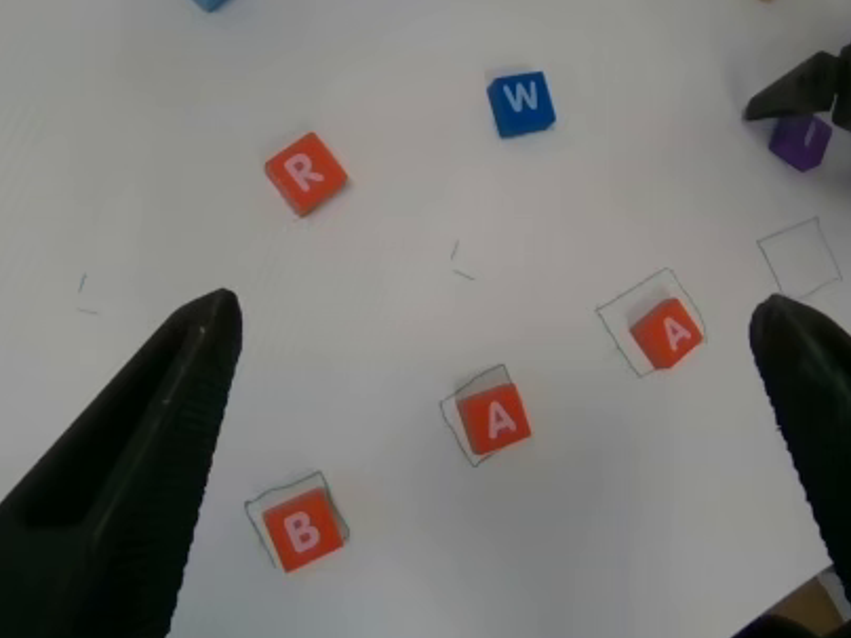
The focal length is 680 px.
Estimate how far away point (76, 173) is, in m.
0.322
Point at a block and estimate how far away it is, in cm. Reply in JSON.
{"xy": [308, 175], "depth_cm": 33.6}
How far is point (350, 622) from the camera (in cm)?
33.6
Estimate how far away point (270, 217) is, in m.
0.345
